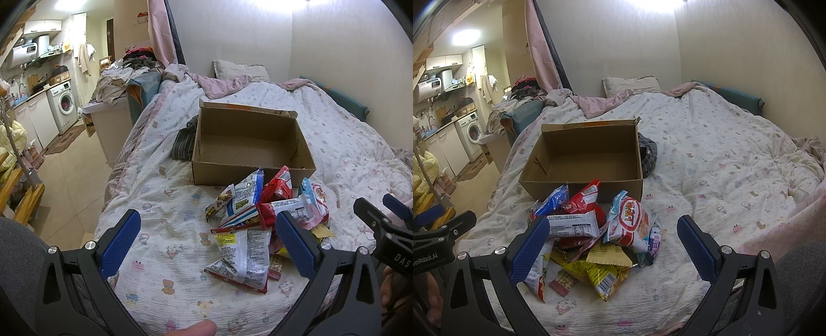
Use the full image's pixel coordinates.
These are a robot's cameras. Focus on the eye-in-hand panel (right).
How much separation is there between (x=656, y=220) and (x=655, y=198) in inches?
2.74

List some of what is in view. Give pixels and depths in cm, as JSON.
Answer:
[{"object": "snacks", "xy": [593, 232], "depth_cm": 21.8}, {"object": "box", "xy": [586, 160], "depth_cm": 48.5}, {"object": "striped cloth", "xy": [648, 158], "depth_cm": 43.2}]

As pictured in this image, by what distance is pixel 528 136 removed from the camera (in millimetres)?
610

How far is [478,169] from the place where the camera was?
1.718 metres

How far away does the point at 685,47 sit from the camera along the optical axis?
126.2cm

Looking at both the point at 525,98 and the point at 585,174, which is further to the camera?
the point at 525,98

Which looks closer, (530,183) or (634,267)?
(634,267)

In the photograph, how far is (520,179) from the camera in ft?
1.087

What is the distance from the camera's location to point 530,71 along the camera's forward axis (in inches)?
48.20

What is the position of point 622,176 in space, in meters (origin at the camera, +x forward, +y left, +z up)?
(0.429, -0.027, -0.011)

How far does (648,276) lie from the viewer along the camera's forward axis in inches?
7.86

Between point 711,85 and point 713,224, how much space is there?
133.6cm

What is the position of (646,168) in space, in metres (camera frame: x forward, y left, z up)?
(0.437, -0.094, 0.009)

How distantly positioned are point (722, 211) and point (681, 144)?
0.316 meters

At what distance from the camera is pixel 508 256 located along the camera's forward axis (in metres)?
0.060

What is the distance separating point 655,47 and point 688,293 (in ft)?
6.846

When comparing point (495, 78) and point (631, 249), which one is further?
point (495, 78)

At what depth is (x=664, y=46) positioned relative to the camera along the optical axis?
54.39 inches
